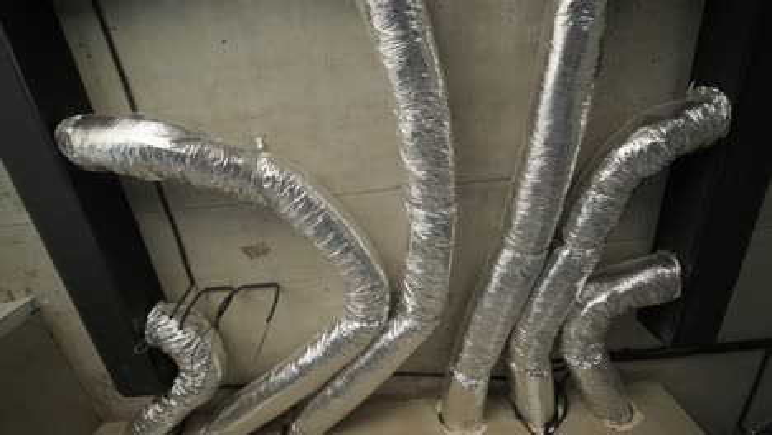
Input: What distance separates the point at 621,168 from the camera?
Output: About 4.8 ft.
Input: The curved duct elbow near 596,325 or the point at 86,360: which one is farther away from the camera?
Output: The point at 86,360.
Input: Between the point at 621,168 and the curved duct elbow near 596,325, how far is it?
Output: About 2.0 ft.
Input: In this image, is the point at 35,132 over 2 ft away from the camera? Answer yes or no.
Output: Yes.
